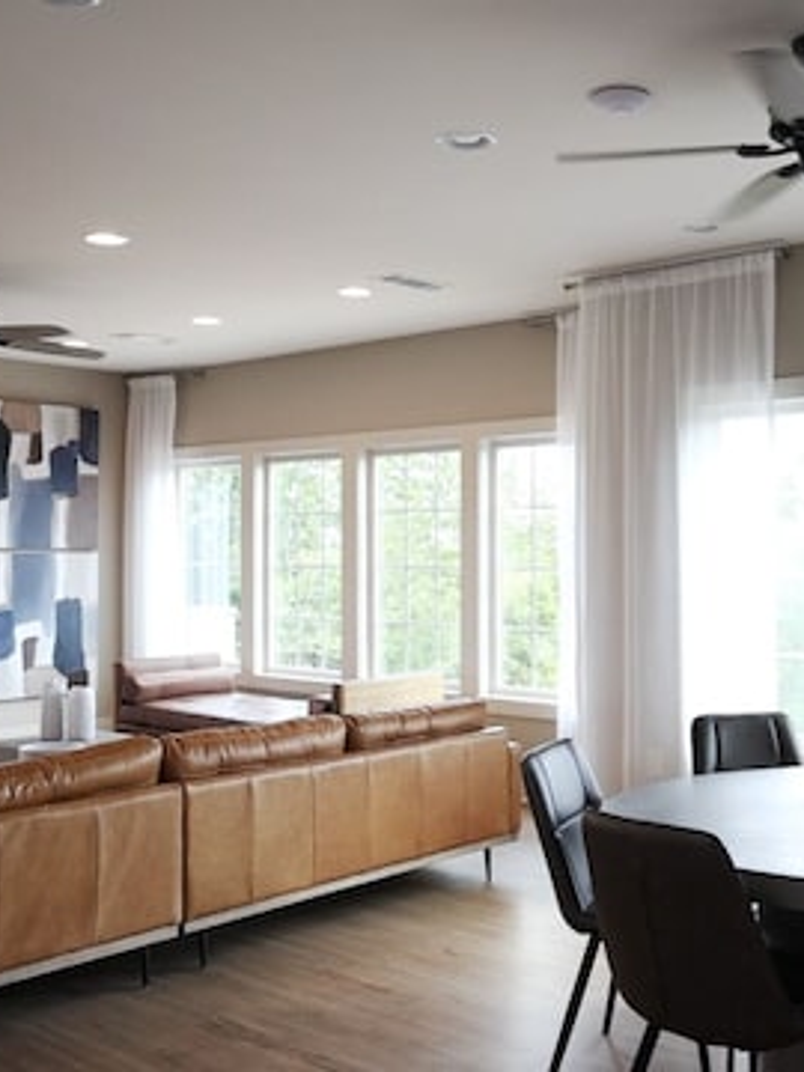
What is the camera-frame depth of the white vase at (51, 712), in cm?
645.3
